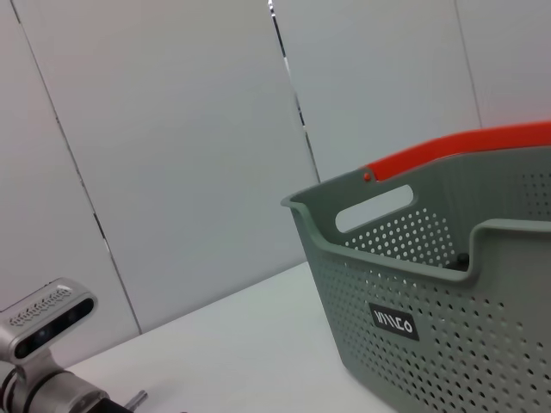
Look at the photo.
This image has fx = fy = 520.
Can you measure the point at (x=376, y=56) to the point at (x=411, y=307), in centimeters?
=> 46.9 cm
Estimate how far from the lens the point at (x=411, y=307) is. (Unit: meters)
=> 0.387 m
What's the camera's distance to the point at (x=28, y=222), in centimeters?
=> 80.6 cm
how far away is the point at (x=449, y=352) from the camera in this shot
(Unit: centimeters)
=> 36.4 cm
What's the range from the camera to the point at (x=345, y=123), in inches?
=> 33.8 in
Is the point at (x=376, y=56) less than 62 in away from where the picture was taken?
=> yes
